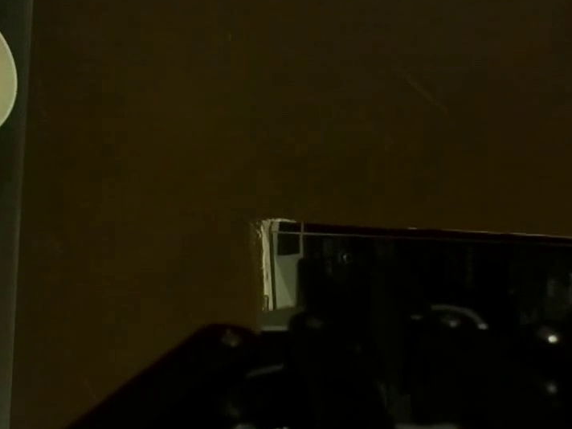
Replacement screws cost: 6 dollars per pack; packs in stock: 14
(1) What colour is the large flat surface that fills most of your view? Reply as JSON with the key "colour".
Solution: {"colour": "dark brown"}
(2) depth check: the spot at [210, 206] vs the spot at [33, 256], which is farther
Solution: the spot at [33, 256]
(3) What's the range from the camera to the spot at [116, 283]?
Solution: 58.9 centimetres
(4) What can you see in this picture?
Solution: A dark, dimly lit view shows a flat surface with a straight-edged opening or dark panel in it, black shapes along the bottom and part of a pale rounded object at the left edge.
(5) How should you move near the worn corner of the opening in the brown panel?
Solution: Slowly, without scraping the edge.
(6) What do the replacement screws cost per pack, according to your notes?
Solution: The replacement screws cost 6 dollars per pack.
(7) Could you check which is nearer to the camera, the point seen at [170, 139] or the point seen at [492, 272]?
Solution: the point seen at [492, 272]
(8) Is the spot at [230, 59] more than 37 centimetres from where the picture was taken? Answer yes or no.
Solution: yes
